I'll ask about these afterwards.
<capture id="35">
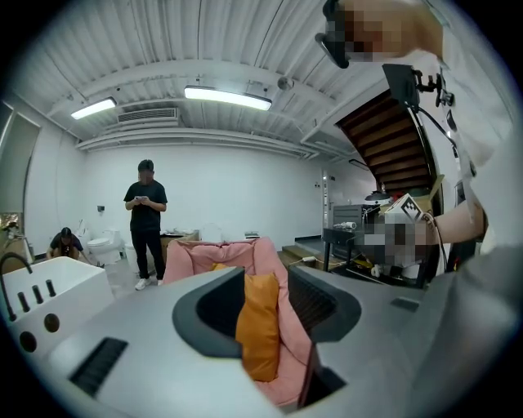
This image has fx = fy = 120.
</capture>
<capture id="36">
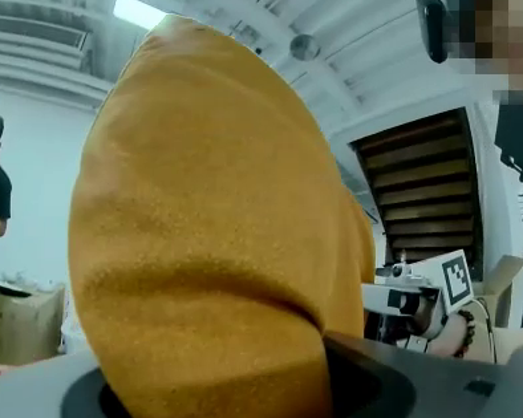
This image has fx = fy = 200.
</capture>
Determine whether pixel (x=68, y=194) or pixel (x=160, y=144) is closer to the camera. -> pixel (x=160, y=144)
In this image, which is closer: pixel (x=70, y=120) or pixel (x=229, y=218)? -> pixel (x=229, y=218)
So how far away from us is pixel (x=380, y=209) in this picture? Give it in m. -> about 2.62 m
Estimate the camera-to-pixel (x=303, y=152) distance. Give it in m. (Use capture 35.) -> about 2.77 m
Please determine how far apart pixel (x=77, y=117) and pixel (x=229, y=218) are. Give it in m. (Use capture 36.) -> about 2.72 m
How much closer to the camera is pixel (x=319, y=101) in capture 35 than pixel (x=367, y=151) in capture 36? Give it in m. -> 0.89 m
